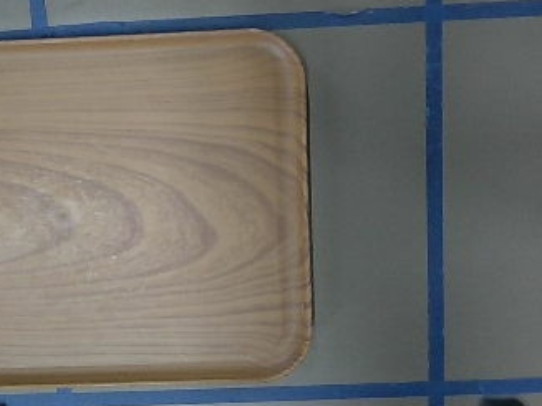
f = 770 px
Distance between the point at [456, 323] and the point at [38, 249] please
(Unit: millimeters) 271 millimeters
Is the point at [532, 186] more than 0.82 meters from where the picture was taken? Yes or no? no
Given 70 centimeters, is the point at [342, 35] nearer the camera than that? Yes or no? yes
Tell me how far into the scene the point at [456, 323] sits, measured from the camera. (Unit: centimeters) 51.6 centimeters
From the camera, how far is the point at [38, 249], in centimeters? 47.9 centimeters
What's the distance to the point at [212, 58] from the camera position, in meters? 0.465 meters
